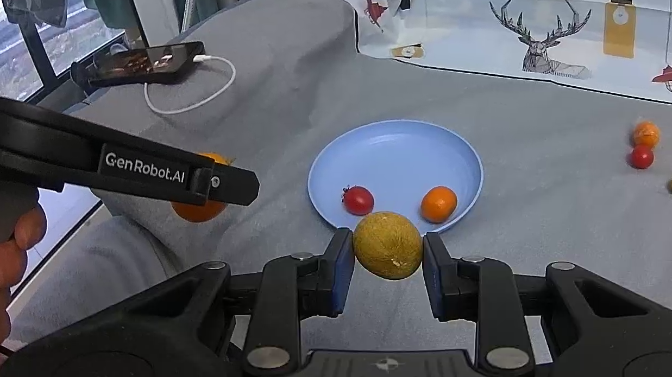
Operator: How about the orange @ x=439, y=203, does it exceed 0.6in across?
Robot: Yes
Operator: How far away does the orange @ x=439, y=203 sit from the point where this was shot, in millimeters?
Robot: 406
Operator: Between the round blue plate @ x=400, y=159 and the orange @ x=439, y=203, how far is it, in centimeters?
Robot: 10.9
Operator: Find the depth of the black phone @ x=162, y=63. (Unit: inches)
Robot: 16.5
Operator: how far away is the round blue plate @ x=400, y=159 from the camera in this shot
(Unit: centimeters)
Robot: 49.9
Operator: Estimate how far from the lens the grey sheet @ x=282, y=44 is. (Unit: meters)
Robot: 0.533
